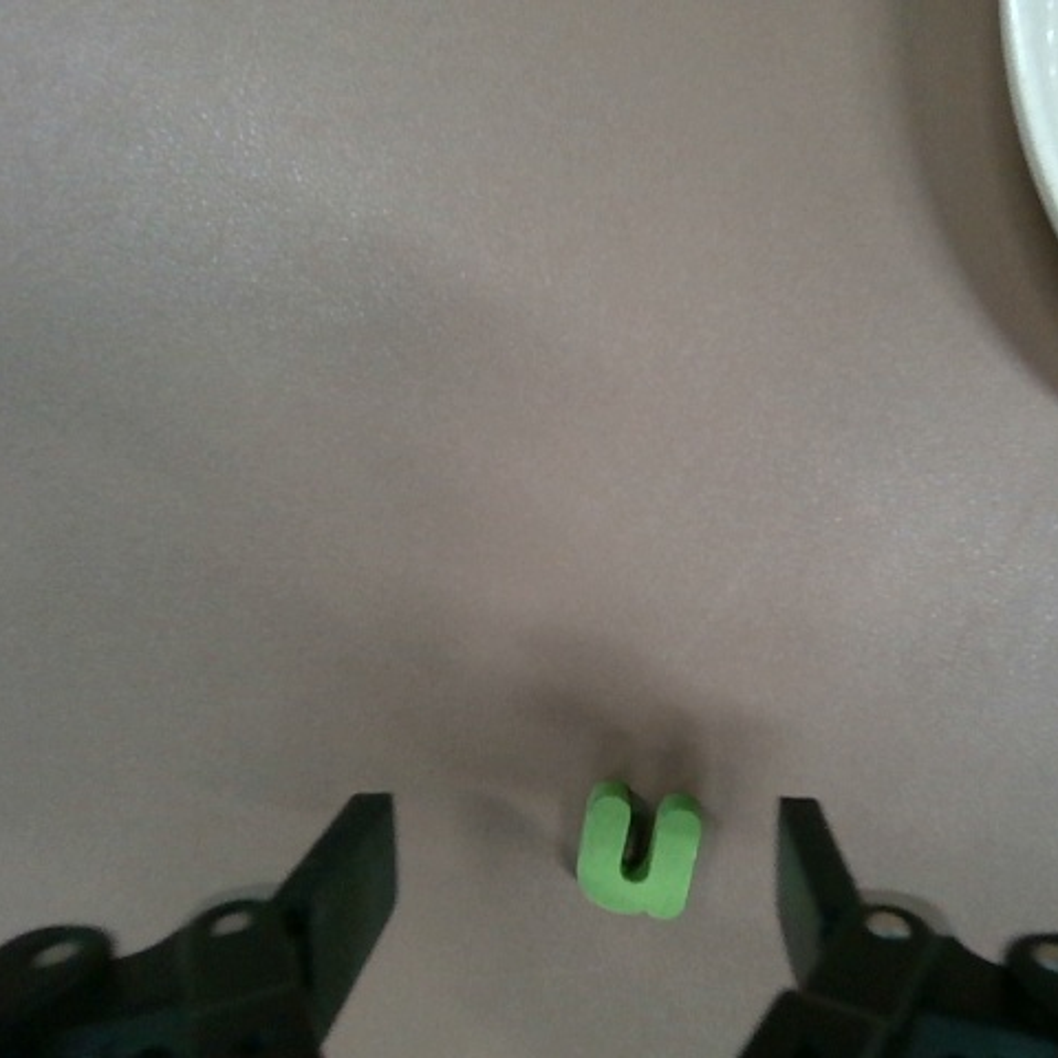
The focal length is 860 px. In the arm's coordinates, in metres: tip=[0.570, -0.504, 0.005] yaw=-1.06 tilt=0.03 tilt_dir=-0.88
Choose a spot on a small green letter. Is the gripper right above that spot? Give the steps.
Small green letter: pixel (642, 847)
Where the gripper would land: (583, 861)
Offset right in the picture ≈ 0.012 m
Offset up in the picture ≈ -0.002 m
Picture right, in the arm's axes = (cos(yaw), sin(yaw)) = (cos(-1.06), sin(-1.06)) = (0.489, -0.872)
Picture up, in the arm's axes = (-sin(yaw), cos(yaw)) = (0.872, 0.489)
Move = offset right × picture right + offset up × picture up = 0.012 × (0.489, -0.872) + (-0.002) × (0.872, 0.489) = (0.004, -0.011) m
New position = tip + move = (0.570, -0.504) + (0.004, -0.011) = (0.574, -0.515) m
Length of the move = √(0.004² + (-0.011)²) = 0.012 m
Lined up (within 0.02 m)? 0.012 < 0.02, so yes
